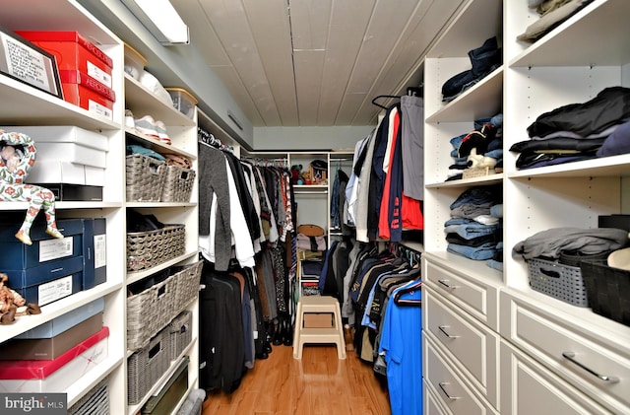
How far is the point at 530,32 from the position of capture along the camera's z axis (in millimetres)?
799

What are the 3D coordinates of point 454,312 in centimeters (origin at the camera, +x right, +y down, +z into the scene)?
(59, 44, 111)

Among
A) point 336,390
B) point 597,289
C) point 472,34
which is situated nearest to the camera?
point 597,289

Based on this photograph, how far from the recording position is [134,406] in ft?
3.30

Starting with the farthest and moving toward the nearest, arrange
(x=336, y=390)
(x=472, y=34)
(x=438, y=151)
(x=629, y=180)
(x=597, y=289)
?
(x=336, y=390) → (x=438, y=151) → (x=472, y=34) → (x=629, y=180) → (x=597, y=289)

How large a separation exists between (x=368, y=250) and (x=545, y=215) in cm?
154

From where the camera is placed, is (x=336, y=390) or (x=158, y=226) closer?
(x=158, y=226)

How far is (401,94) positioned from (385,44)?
453mm

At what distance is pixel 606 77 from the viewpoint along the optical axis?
2.74ft

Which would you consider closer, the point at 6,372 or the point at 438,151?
the point at 6,372

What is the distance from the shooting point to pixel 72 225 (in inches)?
31.2

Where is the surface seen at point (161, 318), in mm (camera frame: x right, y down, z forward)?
(-672, 488, 1152)

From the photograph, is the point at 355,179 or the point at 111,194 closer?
the point at 111,194

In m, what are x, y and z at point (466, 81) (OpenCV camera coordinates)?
(0.69, -0.57, 1.19)

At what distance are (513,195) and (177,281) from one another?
4.69 feet

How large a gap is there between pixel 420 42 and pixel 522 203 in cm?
112

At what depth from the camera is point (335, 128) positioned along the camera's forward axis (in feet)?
10.5

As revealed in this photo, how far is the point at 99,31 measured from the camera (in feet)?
2.78

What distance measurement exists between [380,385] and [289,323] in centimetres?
105

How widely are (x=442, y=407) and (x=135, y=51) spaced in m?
2.00

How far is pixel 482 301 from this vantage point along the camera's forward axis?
0.92 m

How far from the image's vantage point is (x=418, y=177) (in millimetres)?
1491

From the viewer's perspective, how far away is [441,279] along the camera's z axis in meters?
1.21
